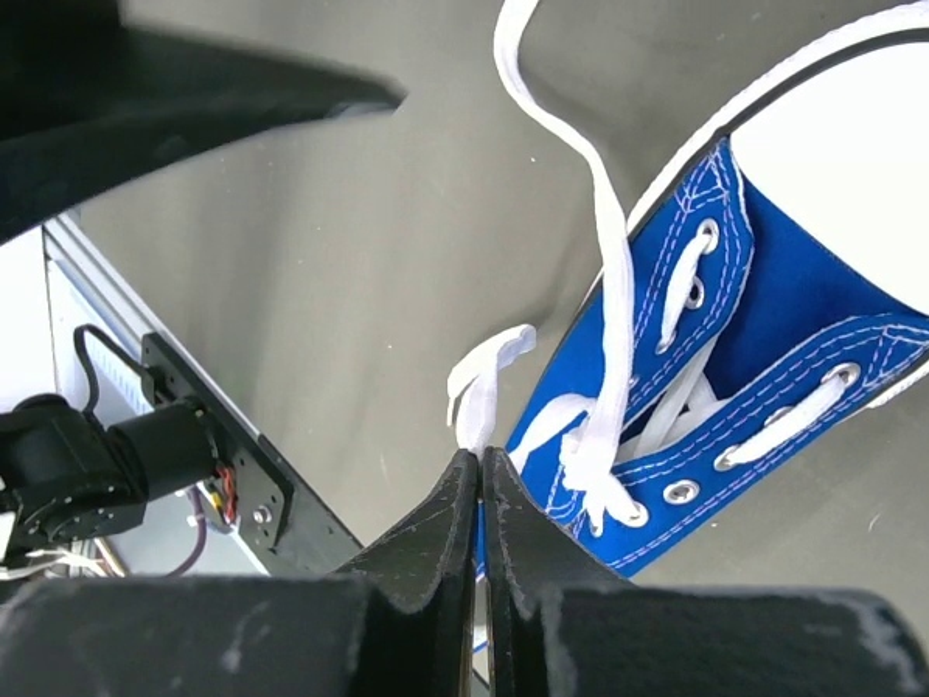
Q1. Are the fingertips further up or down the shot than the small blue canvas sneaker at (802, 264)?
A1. down

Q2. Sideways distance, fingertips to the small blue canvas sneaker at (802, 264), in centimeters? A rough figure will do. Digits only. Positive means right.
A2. +8

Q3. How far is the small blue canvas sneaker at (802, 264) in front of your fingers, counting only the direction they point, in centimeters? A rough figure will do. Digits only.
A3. 4

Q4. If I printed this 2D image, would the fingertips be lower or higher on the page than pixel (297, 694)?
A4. higher

